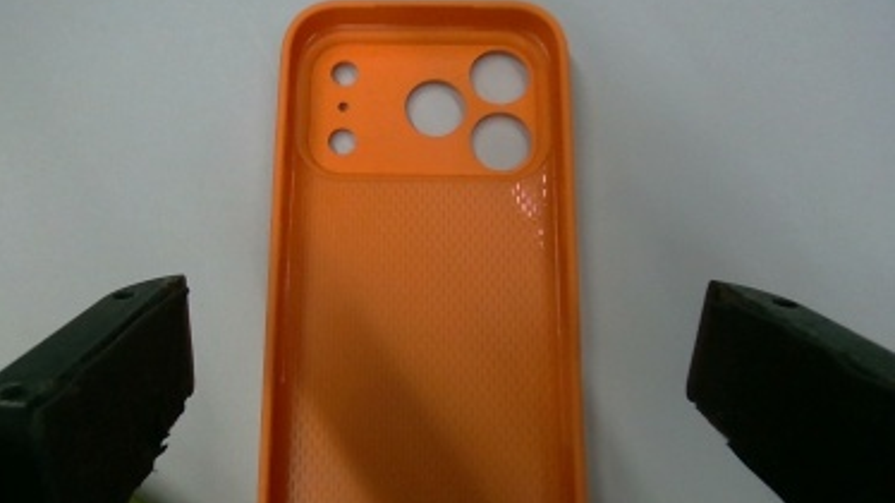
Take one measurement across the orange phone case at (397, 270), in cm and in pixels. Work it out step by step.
Real span ≈ 8.2 cm
Edges: (271, 270), (575, 270)
Span in pixels = 575 − 271 = 304 px
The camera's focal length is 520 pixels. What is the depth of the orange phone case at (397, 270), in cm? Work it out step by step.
Depth = focal length × real span ÷ span in pixels = 520 × 8.2 ÷ 304 = 14.0 cm
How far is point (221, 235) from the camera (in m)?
0.145
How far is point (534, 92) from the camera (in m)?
0.151
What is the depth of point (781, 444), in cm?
7.2
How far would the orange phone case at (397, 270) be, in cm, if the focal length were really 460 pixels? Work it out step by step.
Depth = focal length × real span ÷ span in pixels = 460 × 8.2 ÷ 304 = 12.4 cm
